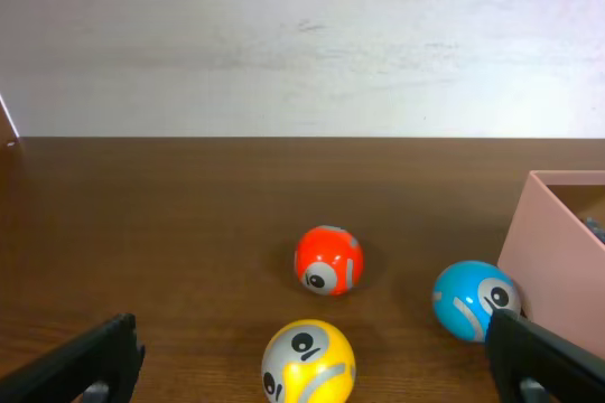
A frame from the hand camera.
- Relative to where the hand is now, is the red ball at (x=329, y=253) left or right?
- My answer: right.
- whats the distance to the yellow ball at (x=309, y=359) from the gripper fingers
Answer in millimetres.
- 121 millimetres, roughly.
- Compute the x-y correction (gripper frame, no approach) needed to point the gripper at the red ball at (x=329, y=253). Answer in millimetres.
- The gripper should go 10 millimetres right and 92 millimetres down.
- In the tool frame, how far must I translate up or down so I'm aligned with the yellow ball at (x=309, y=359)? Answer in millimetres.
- The gripper should go 96 millimetres down.
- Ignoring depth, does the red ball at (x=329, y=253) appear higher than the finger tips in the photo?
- Yes.
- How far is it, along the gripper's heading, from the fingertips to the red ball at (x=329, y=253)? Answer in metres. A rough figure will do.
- Roughly 0.17 metres.
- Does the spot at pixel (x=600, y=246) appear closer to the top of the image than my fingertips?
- Yes.
